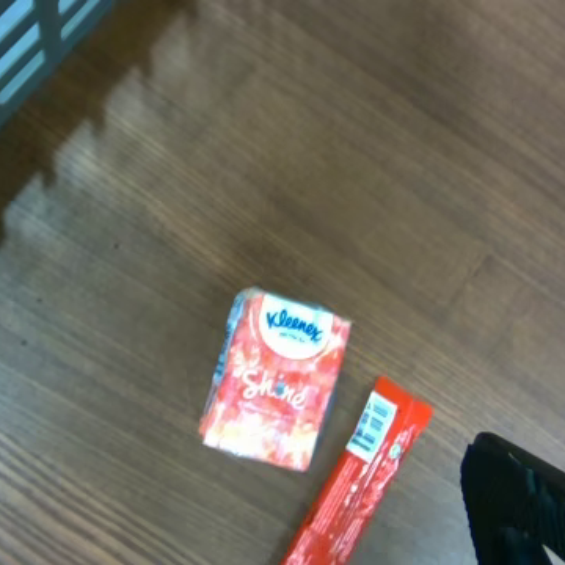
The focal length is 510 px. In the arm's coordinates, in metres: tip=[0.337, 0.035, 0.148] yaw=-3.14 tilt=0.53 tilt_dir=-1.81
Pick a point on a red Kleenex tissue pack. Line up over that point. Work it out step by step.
Red Kleenex tissue pack: at (286, 336)
Spot straight below the gripper: (165, 367)
Gap right in the picture: about 0.054 m
Gap up in the picture: about 0.017 m
Picture right, in the arm's axes = (cos(yaw), sin(yaw)) = (cos(-3.14), sin(-3.14)) = (-1.000, -0.002)
Picture up, in the arm's axes = (-sin(yaw), cos(yaw)) = (0.002, -1.000)
Move = gap right * picture right + gap up * picture up = 0.054 * (-1.000, -0.002) + 0.017 * (0.002, -1.000) = (-0.054, -0.017) m
Target = tip + move = (0.337, 0.035) + (-0.054, -0.017) = (0.283, 0.018) m
Distance to move = sqrt((-0.054)^2 + (-0.017)^2) = 0.057 m
Already lined up (within 0.02 m)? 0.057 >= 0.02, so no
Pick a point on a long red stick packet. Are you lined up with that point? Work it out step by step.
Long red stick packet: at (394, 418)
Spot straight below the gripper: (165, 367)
Gap right in the picture: about 0.122 m
Gap up in the picture: about -0.027 m
Picture right, in the arm's axes = (cos(yaw), sin(yaw)) = (cos(-3.14), sin(-3.14)) = (-1.000, -0.002)
Picture up, in the arm's axes = (-sin(yaw), cos(yaw)) = (0.002, -1.000)
Move = gap right * picture right + gap up * picture up = 0.122 * (-1.000, -0.002) + (-0.027) * (0.002, -1.000) = (-0.122, 0.027) m
Target = tip + move = (0.337, 0.035) + (-0.122, 0.027) = (0.215, 0.062) m
Distance to move = sqrt((-0.122)^2 + 0.027^2) = 0.125 m
Lined up (within 0.02 m)? 0.125 >= 0.02, so no
